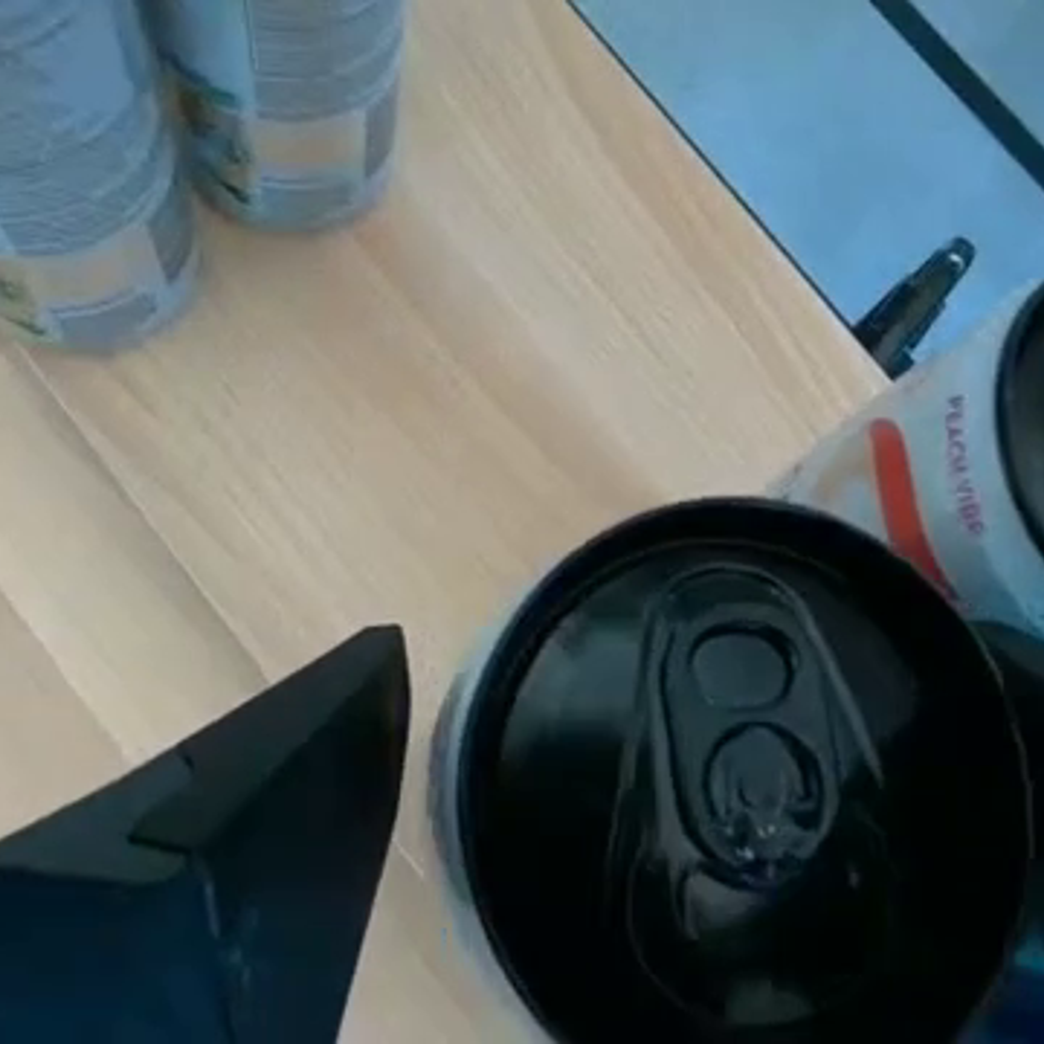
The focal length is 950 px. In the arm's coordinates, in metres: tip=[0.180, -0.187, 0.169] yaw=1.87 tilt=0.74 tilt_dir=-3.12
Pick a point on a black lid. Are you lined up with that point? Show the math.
Black lid: at (743, 801)
Spot straight below the gripper: (672, 676)
Offset right in the picture ≈ 0.000 m
Offset up in the picture ≈ -0.015 m
Picture right, in the arm's axes = (cos(yaw), sin(yaw)) = (cos(1.87), sin(1.87)) = (-0.295, 0.956)
Picture up, in the arm's axes = (-sin(yaw), cos(yaw)) = (-0.956, -0.295)
Move = offset right * picture right + offset up * picture up = 0.000 * (-0.295, 0.956) + (-0.015) * (-0.956, -0.295) = (0.014, 0.004) m
New position = tip + move = (0.180, -0.187) + (0.014, 0.004) = (0.194, -0.183) m
Distance to move = sqrt(0.014^2 + 0.004^2) = 0.015 m
Lined up (within 0.02 m)? 0.015 < 0.02, so yes
